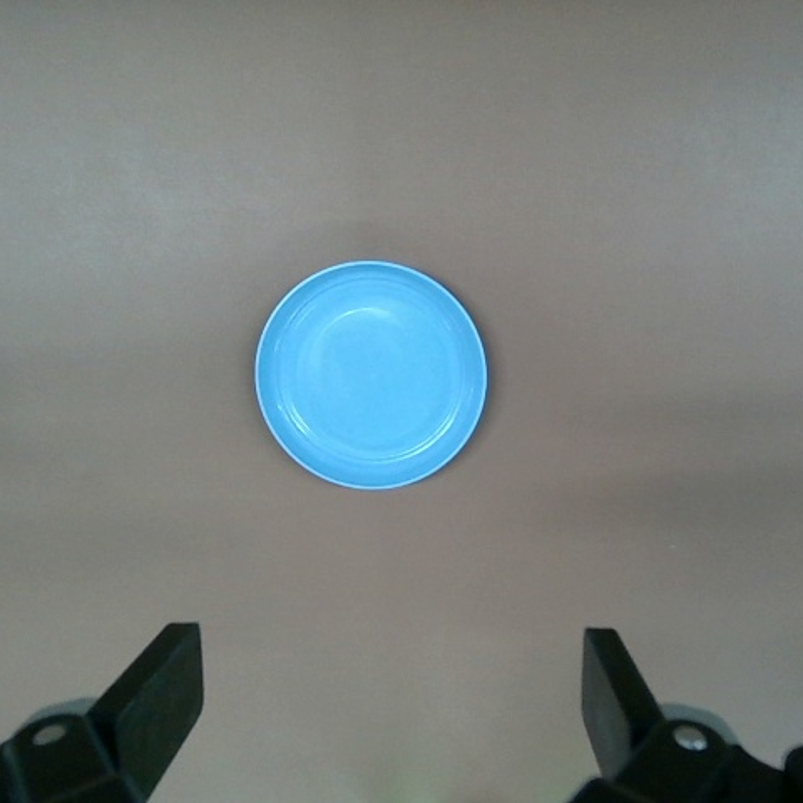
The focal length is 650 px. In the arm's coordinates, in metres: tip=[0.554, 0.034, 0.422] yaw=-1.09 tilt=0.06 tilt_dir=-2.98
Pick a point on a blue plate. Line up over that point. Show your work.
Blue plate: pixel (372, 377)
Going straight down, the gripper lands at: (433, 388)
Error right in the image: about -0.055 m
Error up in the image: about 0.009 m
Image right, in the arm's axes = (cos(yaw), sin(yaw)) = (cos(-1.09), sin(-1.09)) = (0.462, -0.887)
Image up, in the arm's axes = (-sin(yaw), cos(yaw)) = (0.887, 0.462)
Move = error right * image right + error up * image up = -0.055 * (0.462, -0.887) + 0.009 * (0.887, 0.462) = (-0.017, 0.053) m
Target = tip + move = (0.554, 0.034) + (-0.017, 0.053) = (0.537, 0.087) m
Distance to move = sqrt((-0.017)^2 + 0.053^2) = 0.056 m
Lined up before the move (within 0.02 m)? 0.056 >= 0.02, so no
